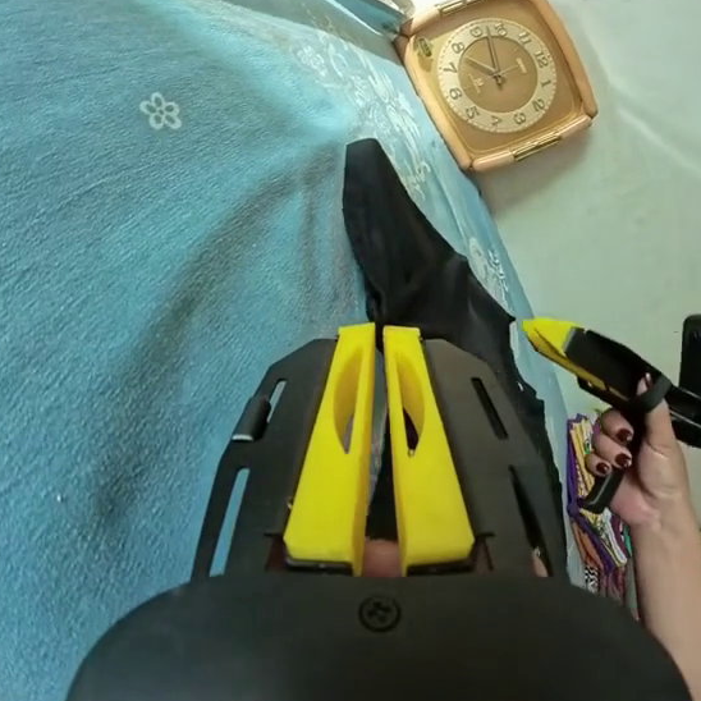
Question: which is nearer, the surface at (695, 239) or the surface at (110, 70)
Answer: the surface at (110, 70)

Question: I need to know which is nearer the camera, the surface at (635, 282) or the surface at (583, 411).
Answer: the surface at (635, 282)

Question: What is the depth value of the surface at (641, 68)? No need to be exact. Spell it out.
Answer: sixty centimetres

